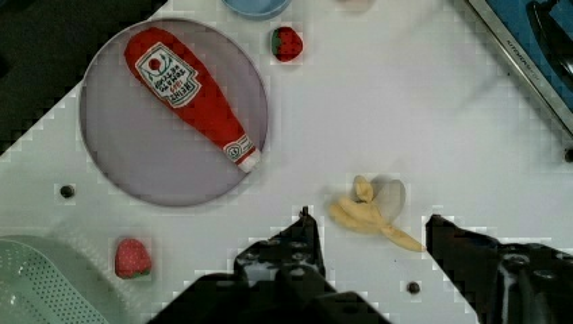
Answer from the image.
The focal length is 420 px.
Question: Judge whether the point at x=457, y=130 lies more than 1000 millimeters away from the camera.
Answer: no

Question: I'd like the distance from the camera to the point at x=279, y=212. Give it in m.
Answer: The camera is 0.57 meters from the point at x=279, y=212.

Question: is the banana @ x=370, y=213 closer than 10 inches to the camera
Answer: no

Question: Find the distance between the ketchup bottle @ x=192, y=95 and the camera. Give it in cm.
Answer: It's 52 centimeters away.

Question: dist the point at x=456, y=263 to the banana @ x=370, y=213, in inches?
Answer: Best guess: 16 inches.

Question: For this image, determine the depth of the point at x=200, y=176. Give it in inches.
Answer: I'd say 22 inches.

